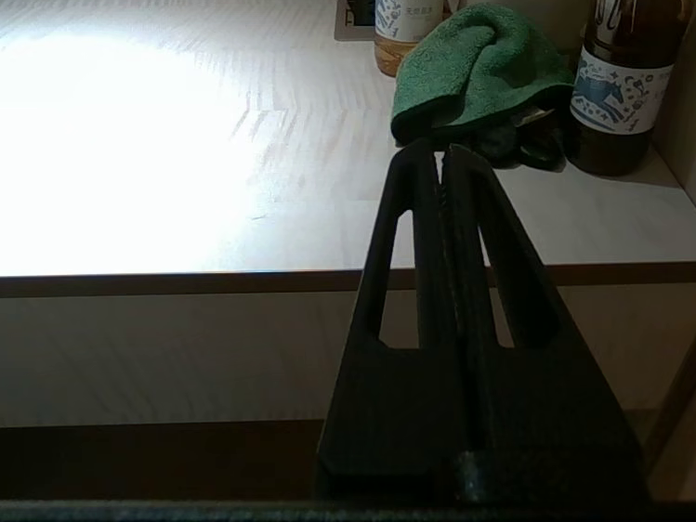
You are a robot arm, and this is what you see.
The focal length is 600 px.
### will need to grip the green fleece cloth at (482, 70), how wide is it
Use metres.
0.138 metres

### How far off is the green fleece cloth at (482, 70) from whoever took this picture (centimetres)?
47.8 centimetres

